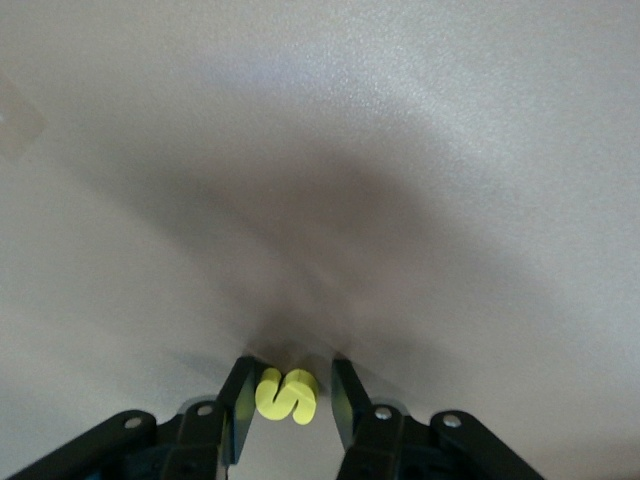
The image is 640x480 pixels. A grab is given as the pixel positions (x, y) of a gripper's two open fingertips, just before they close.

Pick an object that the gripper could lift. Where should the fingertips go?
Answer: [[288, 347], [291, 432]]

